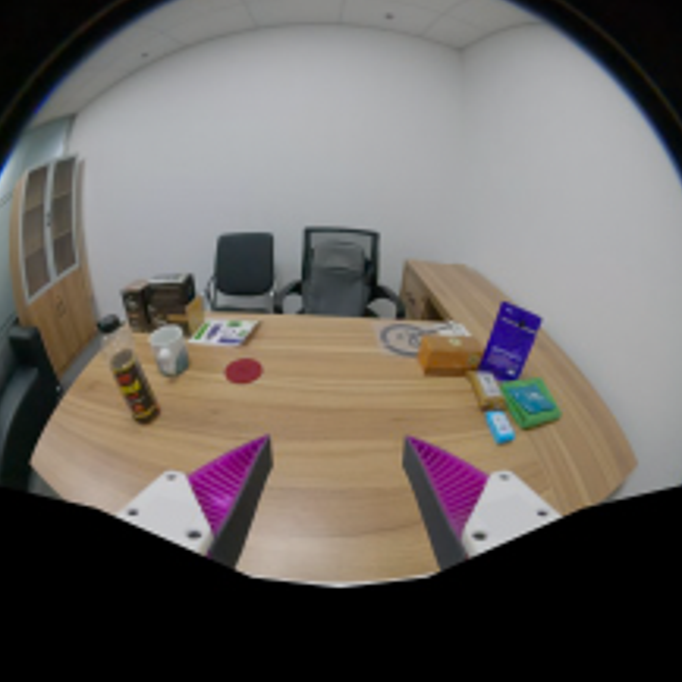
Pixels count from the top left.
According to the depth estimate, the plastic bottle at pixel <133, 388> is 15.6 inches from the camera.
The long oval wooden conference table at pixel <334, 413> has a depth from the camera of 20.8 inches.
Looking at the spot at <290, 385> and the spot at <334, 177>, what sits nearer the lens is the spot at <290, 385>.
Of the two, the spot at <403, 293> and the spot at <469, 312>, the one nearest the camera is the spot at <469, 312>.
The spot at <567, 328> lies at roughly 31.9 inches from the camera.
